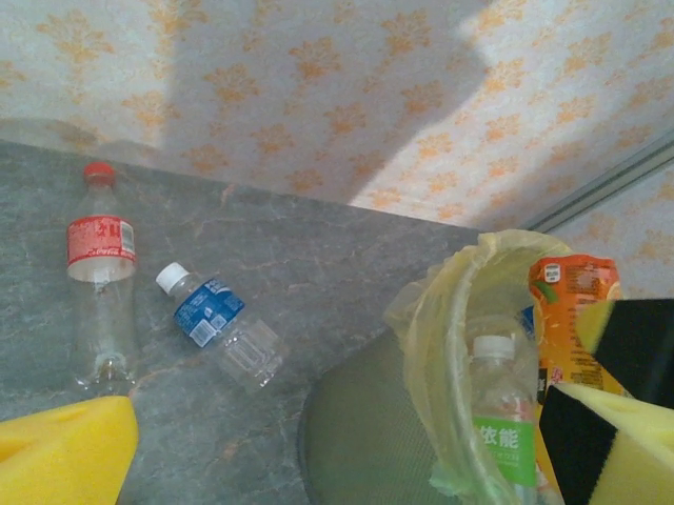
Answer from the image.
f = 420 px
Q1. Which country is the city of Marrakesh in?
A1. Marrakesh is in Morocco.

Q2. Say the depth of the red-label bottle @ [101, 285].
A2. 39.3 centimetres

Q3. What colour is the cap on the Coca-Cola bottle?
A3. Red

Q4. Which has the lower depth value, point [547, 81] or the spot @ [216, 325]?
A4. the spot @ [216, 325]

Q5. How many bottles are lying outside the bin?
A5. There are two bottles lying outside the bin.

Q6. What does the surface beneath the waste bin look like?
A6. It is a grey, marble-patterned surface.

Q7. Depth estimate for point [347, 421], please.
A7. 37.7 centimetres

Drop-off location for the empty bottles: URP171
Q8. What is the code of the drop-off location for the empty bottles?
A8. The drop-off location code is URP171.

